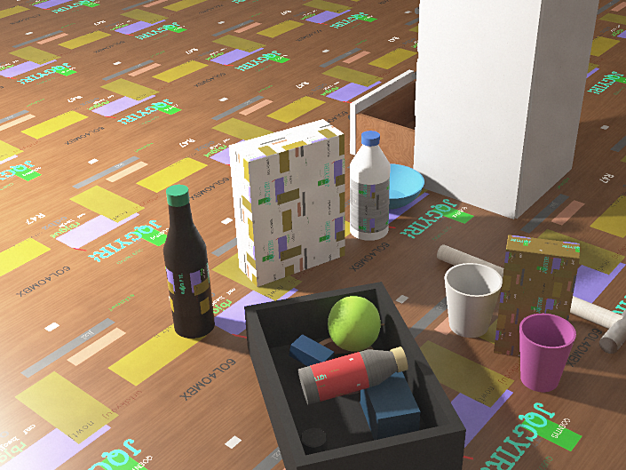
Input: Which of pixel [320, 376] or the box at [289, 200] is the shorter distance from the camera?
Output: Pixel [320, 376], by the look of it.
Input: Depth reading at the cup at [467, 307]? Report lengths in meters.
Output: 1.19 m or so.
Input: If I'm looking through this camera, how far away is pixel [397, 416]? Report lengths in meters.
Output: Depth: 1.03 m.
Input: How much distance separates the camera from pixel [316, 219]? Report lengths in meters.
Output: Approximately 1.34 m.
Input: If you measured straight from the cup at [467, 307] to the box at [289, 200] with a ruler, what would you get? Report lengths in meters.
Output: Estimated: 0.31 m.
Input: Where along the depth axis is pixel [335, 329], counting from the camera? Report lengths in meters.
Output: Maybe 1.13 m.
